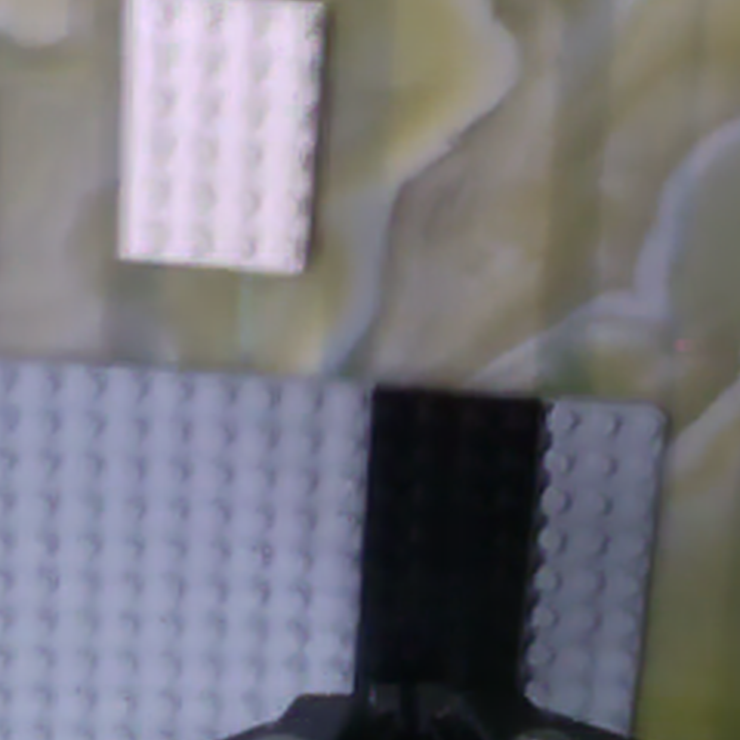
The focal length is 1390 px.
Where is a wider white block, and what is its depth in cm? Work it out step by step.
Location: (223, 47)
Endpoints: (125, 124), (316, 134)
Apparent size = √((316 - 125)² + (134 - 124)²) = 191 px
Actual size ≈ 3.3 cm
Depth = focal length · actual size / apparent size = 1390 · 3.3 / 191 = 24.0 cm
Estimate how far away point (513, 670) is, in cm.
26.9
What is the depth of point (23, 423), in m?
0.256
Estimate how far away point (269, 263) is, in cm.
24.9
